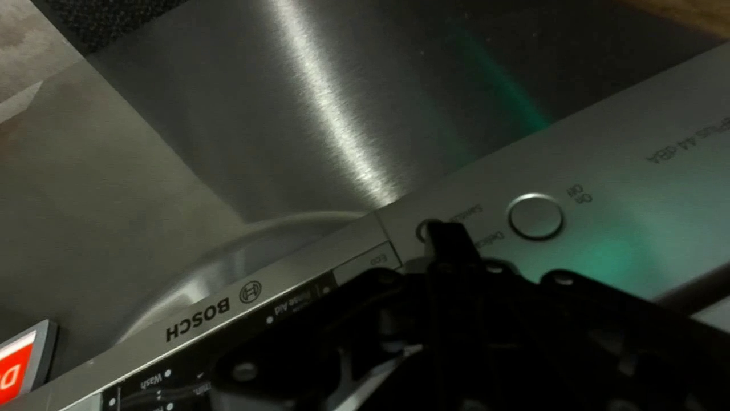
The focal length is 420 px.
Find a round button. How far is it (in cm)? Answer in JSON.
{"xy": [536, 214], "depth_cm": 16.9}
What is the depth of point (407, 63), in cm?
31.3
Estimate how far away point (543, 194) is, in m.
0.174
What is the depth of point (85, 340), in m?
0.242
